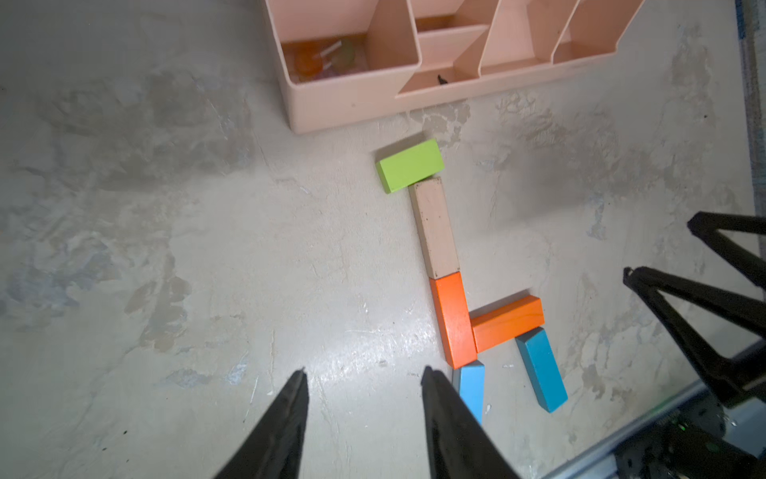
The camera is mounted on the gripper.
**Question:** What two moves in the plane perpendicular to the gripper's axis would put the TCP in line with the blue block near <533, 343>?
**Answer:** Right 17.8 cm, then down 14.7 cm

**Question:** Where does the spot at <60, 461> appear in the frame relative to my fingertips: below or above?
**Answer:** Below

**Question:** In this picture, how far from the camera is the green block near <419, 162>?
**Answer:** 25.2 cm

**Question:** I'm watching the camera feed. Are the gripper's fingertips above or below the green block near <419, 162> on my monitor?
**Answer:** Below

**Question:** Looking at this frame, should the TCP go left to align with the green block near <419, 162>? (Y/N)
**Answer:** N

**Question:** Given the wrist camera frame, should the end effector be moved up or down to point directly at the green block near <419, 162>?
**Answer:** Up

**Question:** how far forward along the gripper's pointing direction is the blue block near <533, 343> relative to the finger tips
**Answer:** 15.1 cm

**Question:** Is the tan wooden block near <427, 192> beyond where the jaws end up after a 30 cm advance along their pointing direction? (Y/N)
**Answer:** N

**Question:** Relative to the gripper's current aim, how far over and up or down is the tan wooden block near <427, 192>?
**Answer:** Right 5.2 cm, then up 0.6 cm

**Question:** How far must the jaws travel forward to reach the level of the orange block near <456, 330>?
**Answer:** 13.8 cm

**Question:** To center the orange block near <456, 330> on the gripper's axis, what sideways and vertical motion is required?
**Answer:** Right 8.4 cm, then down 11.5 cm

